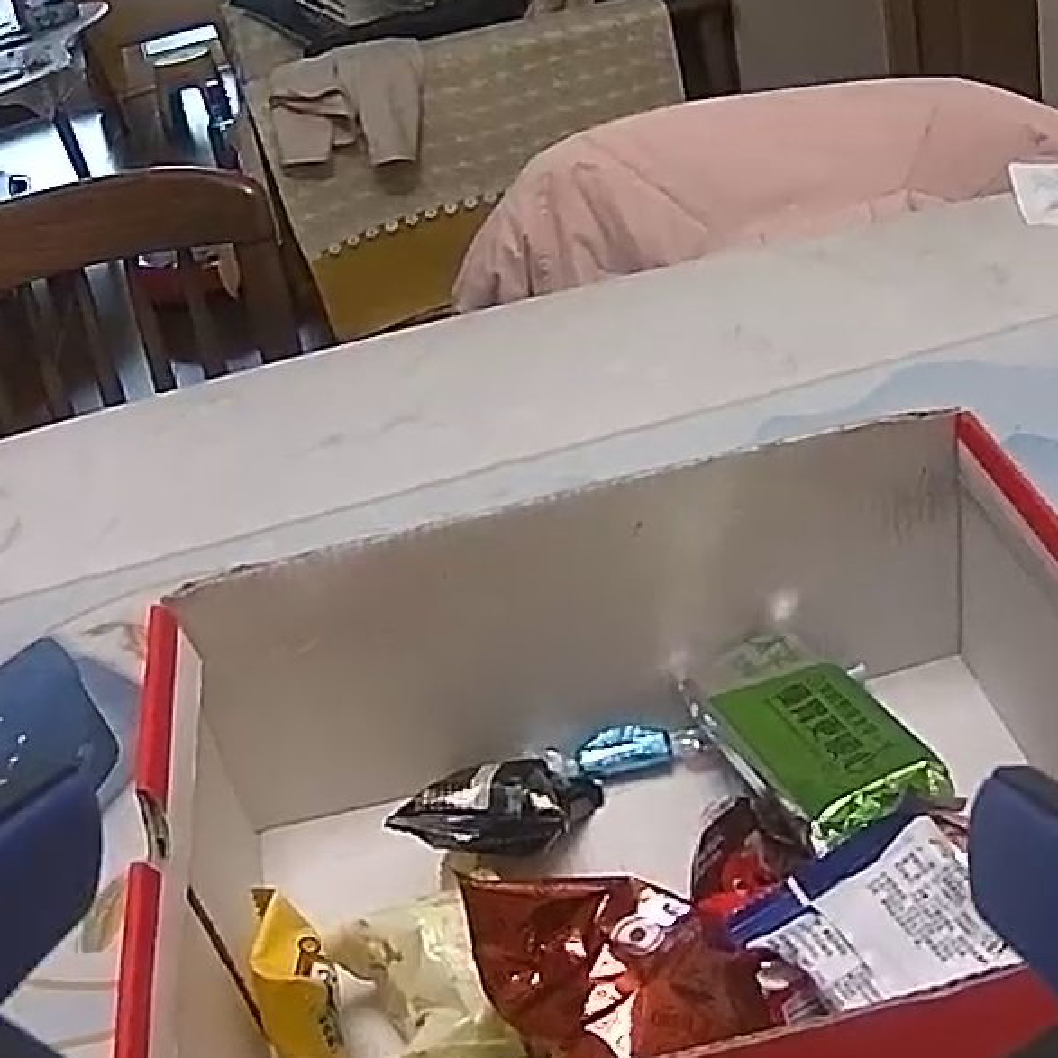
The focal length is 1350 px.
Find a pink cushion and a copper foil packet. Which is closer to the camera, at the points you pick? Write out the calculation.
Pink cushion: at (703, 177), depth ~ 97.3 cm
Copper foil packet: at (602, 974), depth ~ 32.5 cm
Comparison: 32.5 < 97.3
Closer: copper foil packet
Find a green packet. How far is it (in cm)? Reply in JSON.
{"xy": [813, 730], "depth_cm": 40.1}
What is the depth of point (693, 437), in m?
0.661
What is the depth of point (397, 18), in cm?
213.0
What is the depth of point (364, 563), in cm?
42.9
